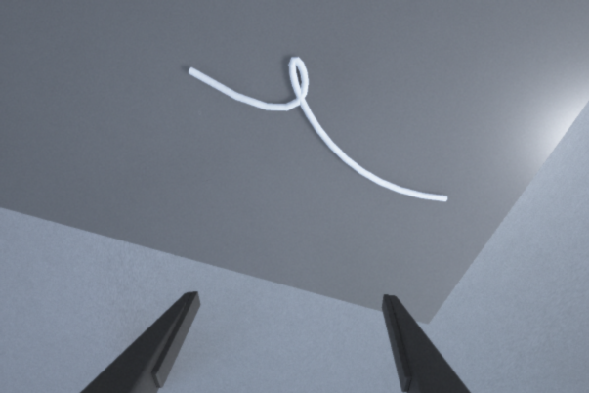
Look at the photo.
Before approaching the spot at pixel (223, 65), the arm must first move 0.082 m left and 0.072 m up.
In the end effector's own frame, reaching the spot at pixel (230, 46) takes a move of 0.073 m left, 0.088 m up and 0.251 m forward.
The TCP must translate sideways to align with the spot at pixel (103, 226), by 0.267 m left.
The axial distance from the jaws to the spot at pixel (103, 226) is 0.263 m.
